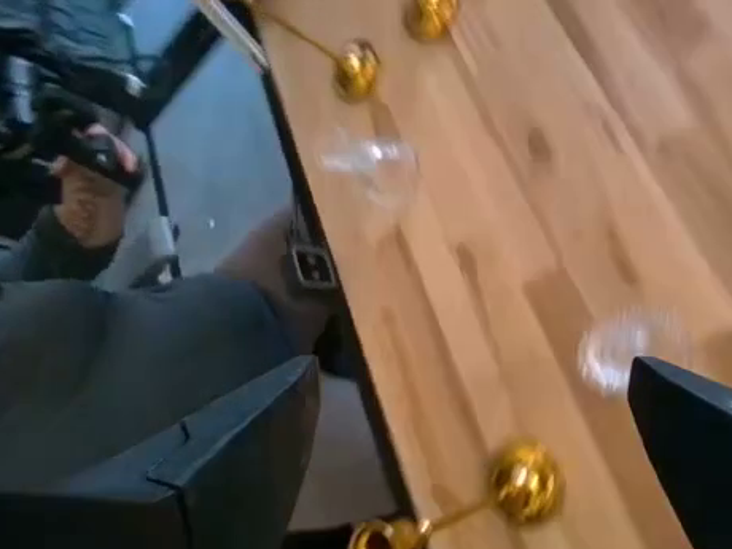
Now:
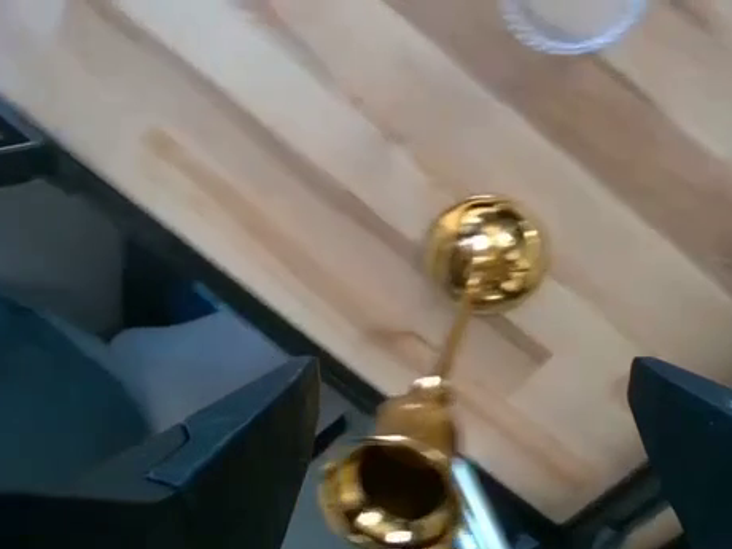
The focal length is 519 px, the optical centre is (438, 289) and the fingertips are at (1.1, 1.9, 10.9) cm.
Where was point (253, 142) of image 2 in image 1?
[434, 345]
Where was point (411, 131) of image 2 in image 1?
[517, 387]
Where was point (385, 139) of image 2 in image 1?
[502, 384]
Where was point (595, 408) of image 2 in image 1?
out of view
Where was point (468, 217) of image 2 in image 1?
[522, 453]
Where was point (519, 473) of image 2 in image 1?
out of view
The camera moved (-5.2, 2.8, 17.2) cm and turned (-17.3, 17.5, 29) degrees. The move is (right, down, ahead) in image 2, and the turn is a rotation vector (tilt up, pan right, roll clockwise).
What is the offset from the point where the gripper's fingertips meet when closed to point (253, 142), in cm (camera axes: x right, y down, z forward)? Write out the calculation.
Same point in image 1: (434, 345)
Lens distortion: small
Without the rotation = (434, 345) rotated by (17.3, -17.5, -29) degrees = (264, 228)
Parallax in y = 228 − 142 = 86 px
Pixels from centre = 228 − 289 = -61 px
Depth = (focal length × move down − pixels from centre × move ahead) ÷ parallax = (519 × 2.8 − (-61) × 17.2) ÷ 86 = (1453.2 − (-1049.2)) ÷ 86 = 2502.4 ÷ 86 = 29.1 cm
Right of the camera = (x − centre x) × depth ÷ focal length = (253 − 438) × 29.1 ÷ 519 = -10.4 cm
Down from the camera = (y − centre y) × depth ÷ focal length = (142 − 289) × 29.1 ÷ 519 = -8.2 cm
From the fingertips = (right, down, depth) − fingertips = (-10.4, -8.2, 29.1) − (1.1, 1.9, 10.9) = (-11.5, -10.1, 18.2) cm
Between the fingers? no
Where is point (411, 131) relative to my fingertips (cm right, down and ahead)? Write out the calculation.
Same point in image 1: (517, 387)
Lens distortion: small
Without the rotation = (517, 387) rotated by (17.3, -17.5, -29) degrees = (361, 224)
Parallax in y = 224 − 131 = 93 px
Pixels from centre = 224 − 289 = -65 px
Depth = (focal length × move down − pixels from centre × move ahead) ÷ parallax = (519 × 2.8 − (-65) × 17.2) ÷ 93 = (1453.2 − (-1118)) ÷ 93 = 2571.2 ÷ 93 = 27.6 cm
Right of the camera = (x − centre x) × depth ÷ focal length = (411 − 438) × 27.6 ÷ 519 = -1.4 cm
Down from the camera = (y − centre y) × depth ÷ focal length = (131 − 289) × 27.6 ÷ 519 = -8.4 cm
From the fingertips = (right, down, depth) − fingertips = (-1.4, -8.4, 27.6) − (1.1, 1.9, 10.9) = (-2.5, -10.3, 16.7) cm
Between the fingers? no
